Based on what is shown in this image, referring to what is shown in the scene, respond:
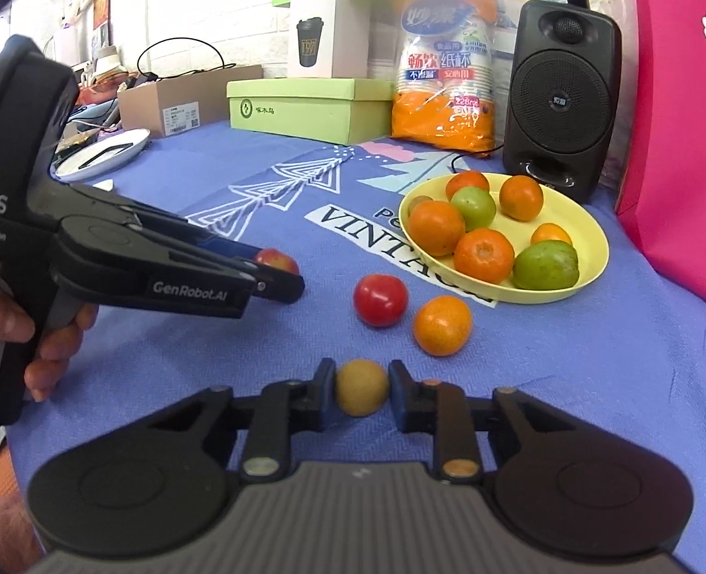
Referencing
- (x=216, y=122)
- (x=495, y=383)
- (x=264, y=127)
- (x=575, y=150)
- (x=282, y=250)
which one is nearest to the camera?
(x=495, y=383)

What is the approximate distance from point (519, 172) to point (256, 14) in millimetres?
673

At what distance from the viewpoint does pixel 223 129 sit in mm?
544

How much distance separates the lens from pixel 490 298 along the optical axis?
0.712 ft

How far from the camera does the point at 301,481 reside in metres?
0.053

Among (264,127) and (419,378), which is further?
(264,127)

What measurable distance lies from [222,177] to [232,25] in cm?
59.5

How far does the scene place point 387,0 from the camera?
0.406 metres

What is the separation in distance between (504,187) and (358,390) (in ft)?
0.820

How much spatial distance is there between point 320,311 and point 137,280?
12.5 cm

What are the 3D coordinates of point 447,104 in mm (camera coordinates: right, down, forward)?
(125, -241, 391)

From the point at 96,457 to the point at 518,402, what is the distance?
4.01 inches

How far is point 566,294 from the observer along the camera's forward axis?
0.197m

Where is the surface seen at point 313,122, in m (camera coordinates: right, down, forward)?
(-0.057, -0.235, 0.445)

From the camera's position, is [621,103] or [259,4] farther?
[259,4]

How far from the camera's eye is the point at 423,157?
407 millimetres

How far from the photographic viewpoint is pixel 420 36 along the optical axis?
36.6 cm

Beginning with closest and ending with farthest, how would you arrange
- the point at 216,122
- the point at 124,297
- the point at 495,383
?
the point at 124,297, the point at 495,383, the point at 216,122

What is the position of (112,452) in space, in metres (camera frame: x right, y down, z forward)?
(-0.049, 0.033, 0.050)

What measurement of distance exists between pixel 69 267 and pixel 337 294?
0.535ft

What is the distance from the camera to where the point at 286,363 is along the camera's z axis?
0.177 meters

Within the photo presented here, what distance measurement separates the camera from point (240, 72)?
23.76 inches

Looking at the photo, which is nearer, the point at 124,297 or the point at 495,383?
the point at 124,297
